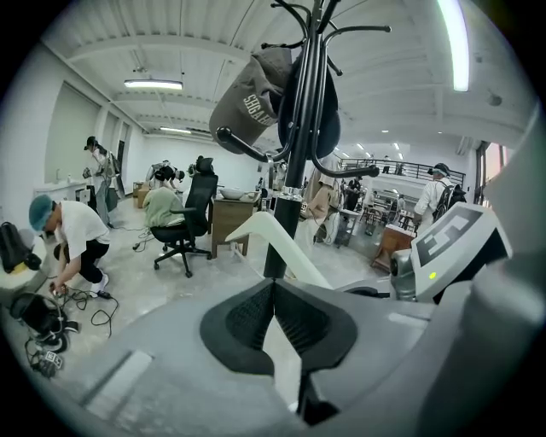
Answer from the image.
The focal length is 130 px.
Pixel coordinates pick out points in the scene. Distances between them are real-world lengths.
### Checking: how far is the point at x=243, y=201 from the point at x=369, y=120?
332.2 centimetres or so.

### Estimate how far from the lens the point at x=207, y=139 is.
Close to 427.7 centimetres.

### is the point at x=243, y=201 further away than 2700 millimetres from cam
no

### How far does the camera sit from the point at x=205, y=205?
It's 128.8 centimetres away.

